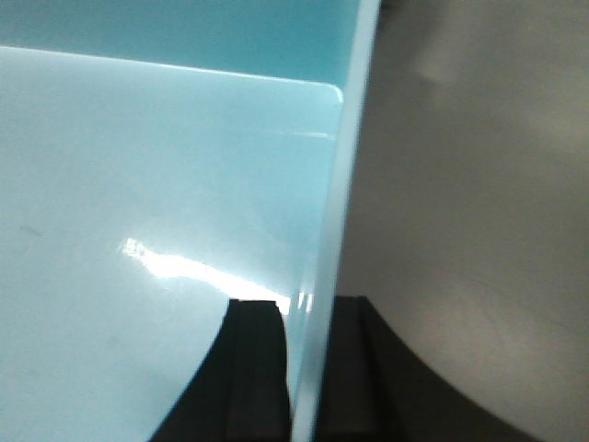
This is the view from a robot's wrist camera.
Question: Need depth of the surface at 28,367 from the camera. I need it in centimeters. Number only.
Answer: 18

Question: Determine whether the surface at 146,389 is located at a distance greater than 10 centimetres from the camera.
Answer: yes

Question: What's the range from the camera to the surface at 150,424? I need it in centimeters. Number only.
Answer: 18

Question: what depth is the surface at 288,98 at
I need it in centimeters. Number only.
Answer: 21

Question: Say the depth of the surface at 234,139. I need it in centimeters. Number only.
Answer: 20

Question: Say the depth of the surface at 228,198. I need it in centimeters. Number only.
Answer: 20

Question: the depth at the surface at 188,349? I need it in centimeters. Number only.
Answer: 18

